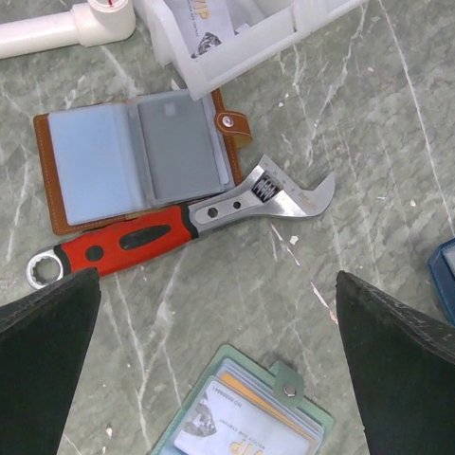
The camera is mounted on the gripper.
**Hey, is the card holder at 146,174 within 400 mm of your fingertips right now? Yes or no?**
yes

